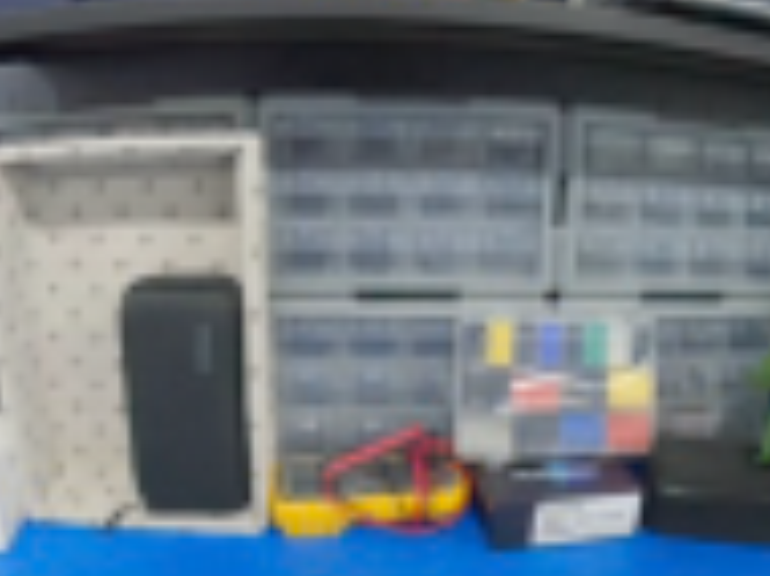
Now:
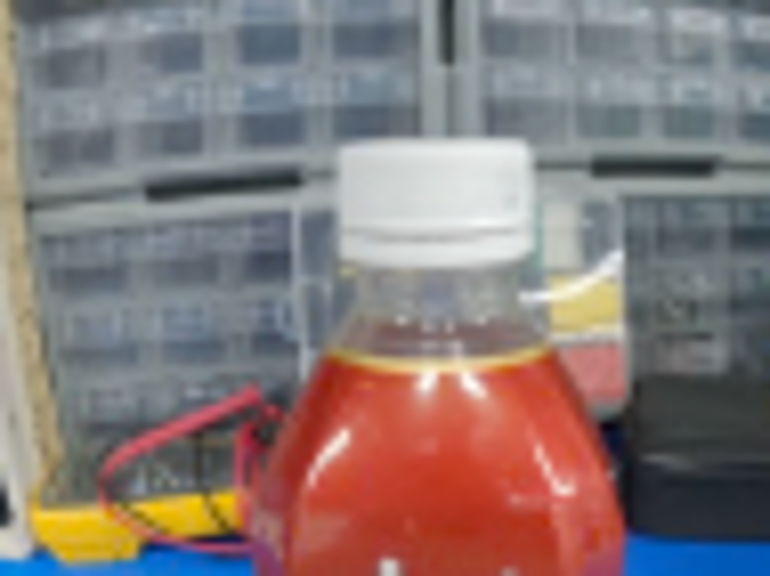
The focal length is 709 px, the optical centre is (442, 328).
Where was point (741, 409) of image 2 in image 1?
[720, 462]
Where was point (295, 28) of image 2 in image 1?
[462, 197]
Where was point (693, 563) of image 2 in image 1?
[682, 552]
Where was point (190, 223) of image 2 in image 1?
[384, 319]
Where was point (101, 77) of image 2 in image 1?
[325, 214]
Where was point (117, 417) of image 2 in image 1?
[314, 440]
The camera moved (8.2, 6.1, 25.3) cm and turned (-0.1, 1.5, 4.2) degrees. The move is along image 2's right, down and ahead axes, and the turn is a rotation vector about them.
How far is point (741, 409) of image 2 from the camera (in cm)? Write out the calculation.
Same point in image 1: (720, 462)
Lens distortion: too large to triangulate
Estimated depth ≈ 38.5 cm
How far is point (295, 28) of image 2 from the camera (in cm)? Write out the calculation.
Same point in image 1: (462, 197)
Lens distortion: too large to triangulate
Estimated depth ≈ 40.0 cm
